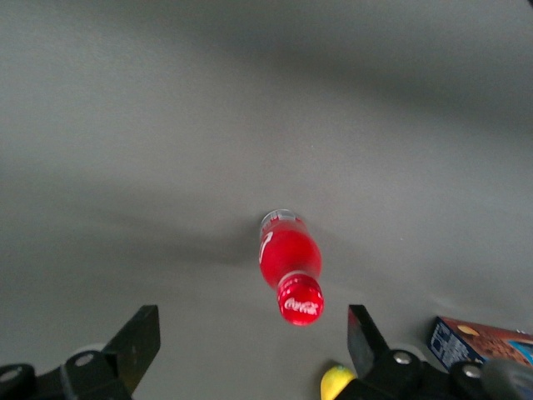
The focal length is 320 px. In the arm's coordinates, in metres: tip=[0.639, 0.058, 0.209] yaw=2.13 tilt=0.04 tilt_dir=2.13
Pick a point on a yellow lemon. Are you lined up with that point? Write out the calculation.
Yellow lemon: pixel (336, 381)
Spot straight below the gripper: (254, 225)
Error right in the picture ≈ 0.090 m
Error up in the picture ≈ -0.180 m
Picture right, in the arm's axes = (cos(yaw), sin(yaw)) = (cos(2.13), sin(2.13)) = (-0.531, 0.848)
Picture up, in the arm's axes = (-sin(yaw), cos(yaw)) = (-0.848, -0.531)
Move = error right * picture right + error up * picture up = 0.090 * (-0.531, 0.848) + (-0.180) * (-0.848, -0.531) = (0.105, 0.172) m
Target = tip + move = (0.639, 0.058) + (0.105, 0.172) = (0.744, 0.230) m
Distance to move = sqrt(0.105^2 + 0.172^2) = 0.202 m
Lined up (within 0.02 m)? 0.202 >= 0.02, so no
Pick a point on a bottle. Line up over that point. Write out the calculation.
Bottle: pixel (292, 265)
Spot straight below the gripper: (254, 225)
Error right in the picture ≈ 0.027 m
Error up in the picture ≈ 0.001 m
Picture right, in the arm's axes = (cos(yaw), sin(yaw)) = (cos(2.13), sin(2.13)) = (-0.531, 0.848)
Picture up, in the arm's axes = (-sin(yaw), cos(yaw)) = (-0.848, -0.531)
Move = error right * picture right + error up * picture up = 0.027 * (-0.531, 0.848) + 0.001 * (-0.848, -0.531) = (-0.015, 0.022) m
Target = tip + move = (0.639, 0.058) + (-0.015, 0.022) = (0.624, 0.080) m
Distance to move = sqrt((-0.015)^2 + 0.022^2) = 0.027 m
Lined up to begin with (within 0.02 m)? 0.027 >= 0.02, so no
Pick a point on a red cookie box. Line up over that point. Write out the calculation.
Red cookie box: pixel (480, 343)
Spot straight below the gripper: (254, 225)
Error right in the picture ≈ 0.240 m
Error up in the picture ≈ -0.128 m
Picture right, in the arm's axes = (cos(yaw), sin(yaw)) = (cos(2.13), sin(2.13)) = (-0.531, 0.848)
Picture up, in the arm's axes = (-sin(yaw), cos(yaw)) = (-0.848, -0.531)
Move = error right * picture right + error up * picture up = 0.240 * (-0.531, 0.848) + (-0.128) * (-0.848, -0.531) = (-0.019, 0.271) m
Target = tip + move = (0.639, 0.058) + (-0.019, 0.271) = (0.620, 0.329) m
Distance to move = sqrt((-0.019)^2 + 0.271^2) = 0.272 m
Lined up to begin with (within 0.02 m)? 0.272 >= 0.02, so no
